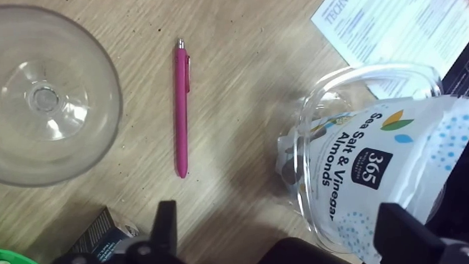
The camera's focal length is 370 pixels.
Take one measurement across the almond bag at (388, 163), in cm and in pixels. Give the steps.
Actual size ≈ 15.6 cm
Edge pixels: (311, 122), (440, 191)
Size in the image = √((440 - 311)² + (191 - 122)²) = 146 px
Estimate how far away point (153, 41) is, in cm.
37.1
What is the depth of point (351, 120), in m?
0.393
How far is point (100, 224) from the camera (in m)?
0.347
